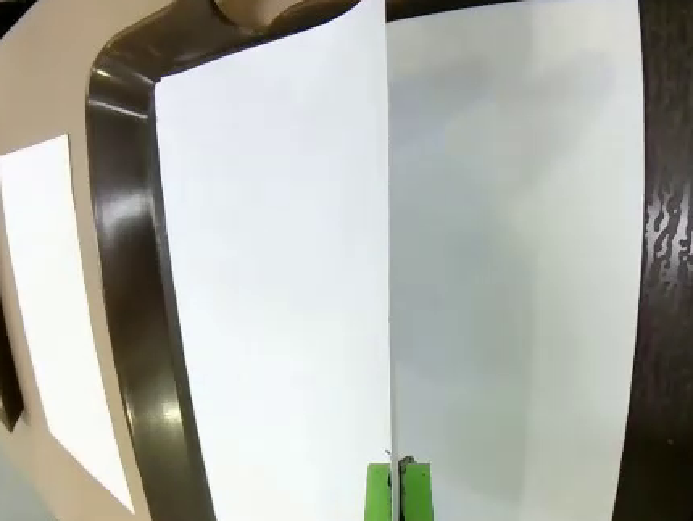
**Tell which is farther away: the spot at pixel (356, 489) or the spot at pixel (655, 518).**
the spot at pixel (356, 489)

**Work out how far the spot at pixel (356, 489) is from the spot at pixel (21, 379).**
around 564 mm

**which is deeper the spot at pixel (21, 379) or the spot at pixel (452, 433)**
the spot at pixel (21, 379)

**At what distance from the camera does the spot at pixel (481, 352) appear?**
around 159 mm

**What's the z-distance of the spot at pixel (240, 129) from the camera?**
around 218 mm

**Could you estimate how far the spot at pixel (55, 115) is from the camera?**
around 376 mm

